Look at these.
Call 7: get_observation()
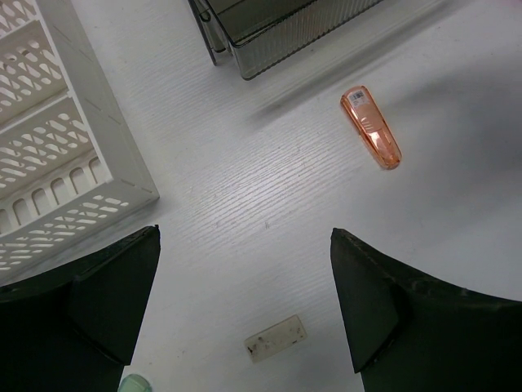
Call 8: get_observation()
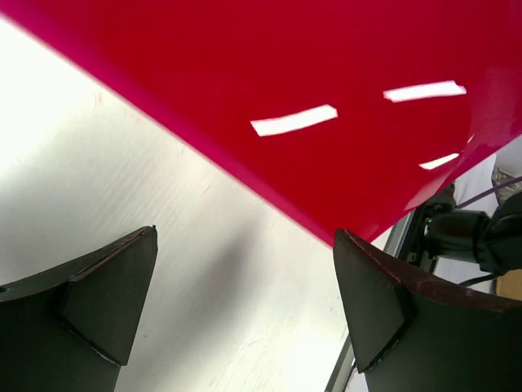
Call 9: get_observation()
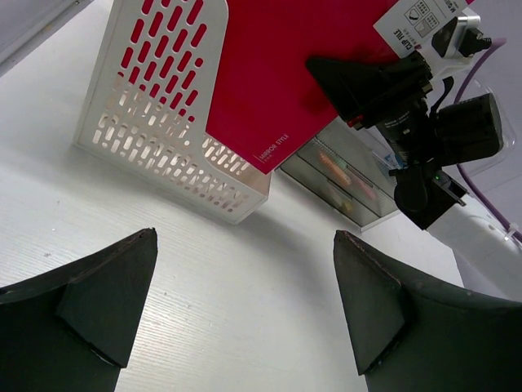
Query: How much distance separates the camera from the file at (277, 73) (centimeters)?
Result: It's about 35.2cm away.
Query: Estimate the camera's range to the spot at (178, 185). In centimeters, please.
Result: Depth: 44.8cm.
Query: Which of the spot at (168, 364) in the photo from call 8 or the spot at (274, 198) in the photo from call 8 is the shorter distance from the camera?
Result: It looks like the spot at (168, 364) in the photo from call 8 is nearer.
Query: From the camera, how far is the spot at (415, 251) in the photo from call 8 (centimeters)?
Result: Roughly 39.6cm.
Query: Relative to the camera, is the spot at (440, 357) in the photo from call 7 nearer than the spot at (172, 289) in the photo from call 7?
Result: Yes
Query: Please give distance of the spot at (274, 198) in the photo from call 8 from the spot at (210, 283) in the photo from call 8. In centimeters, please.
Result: Approximately 7.7cm.
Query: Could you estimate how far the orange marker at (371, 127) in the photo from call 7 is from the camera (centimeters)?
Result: Somewhere near 30.4cm.
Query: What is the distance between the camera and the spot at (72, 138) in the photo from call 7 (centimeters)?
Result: 30.7cm, roughly.
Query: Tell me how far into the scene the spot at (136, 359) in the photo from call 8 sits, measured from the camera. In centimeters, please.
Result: Approximately 18.2cm.
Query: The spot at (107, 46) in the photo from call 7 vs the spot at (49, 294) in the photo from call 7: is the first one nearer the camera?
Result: No
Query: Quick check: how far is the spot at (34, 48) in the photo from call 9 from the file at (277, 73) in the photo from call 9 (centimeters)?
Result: Roughly 36.1cm in a straight line.
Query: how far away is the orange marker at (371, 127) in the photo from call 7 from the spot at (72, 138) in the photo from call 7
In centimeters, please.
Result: Best guess: 28.7cm.
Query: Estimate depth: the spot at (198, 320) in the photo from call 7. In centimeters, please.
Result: 30.4cm, roughly.
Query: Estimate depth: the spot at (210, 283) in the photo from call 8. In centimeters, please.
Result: Roughly 21.3cm from the viewpoint.
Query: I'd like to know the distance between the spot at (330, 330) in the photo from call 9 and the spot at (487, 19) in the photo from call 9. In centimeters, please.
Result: Just about 66.7cm.
